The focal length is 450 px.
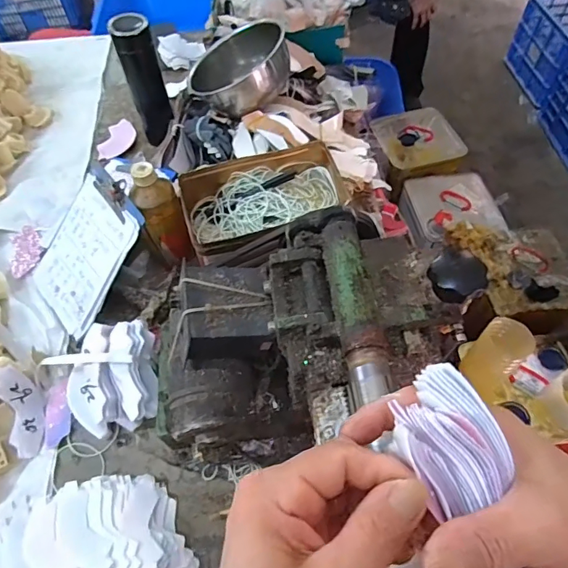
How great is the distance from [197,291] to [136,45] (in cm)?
50.3

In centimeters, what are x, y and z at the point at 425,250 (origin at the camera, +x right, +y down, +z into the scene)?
(37.7, -8.8, 118.5)

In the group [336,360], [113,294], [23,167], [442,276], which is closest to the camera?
[442,276]

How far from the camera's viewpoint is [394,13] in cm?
123.2

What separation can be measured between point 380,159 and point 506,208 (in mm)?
619

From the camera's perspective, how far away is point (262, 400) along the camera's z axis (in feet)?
1.757

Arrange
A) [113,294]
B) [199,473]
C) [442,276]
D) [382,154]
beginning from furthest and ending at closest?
1. [382,154]
2. [113,294]
3. [199,473]
4. [442,276]

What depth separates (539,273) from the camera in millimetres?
1101

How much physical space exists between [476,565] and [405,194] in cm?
122.0

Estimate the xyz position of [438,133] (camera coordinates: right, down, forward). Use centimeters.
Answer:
(48.0, -46.7, 138.4)

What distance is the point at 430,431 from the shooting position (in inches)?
7.75

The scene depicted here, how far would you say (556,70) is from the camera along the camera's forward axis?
176.7 centimetres

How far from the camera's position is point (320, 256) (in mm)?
435

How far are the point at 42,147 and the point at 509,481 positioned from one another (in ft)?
3.200

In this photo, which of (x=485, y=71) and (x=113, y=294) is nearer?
(x=113, y=294)

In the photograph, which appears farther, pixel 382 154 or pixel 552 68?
pixel 552 68

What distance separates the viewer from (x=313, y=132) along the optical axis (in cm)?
79.7

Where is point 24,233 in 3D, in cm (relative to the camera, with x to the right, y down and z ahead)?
(-44.3, -8.6, 76.1)

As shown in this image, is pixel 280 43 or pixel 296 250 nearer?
pixel 296 250

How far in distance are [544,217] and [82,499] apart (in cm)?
183.0

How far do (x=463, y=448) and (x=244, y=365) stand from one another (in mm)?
314

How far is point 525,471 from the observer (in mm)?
198

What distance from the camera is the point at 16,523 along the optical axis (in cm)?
52.0
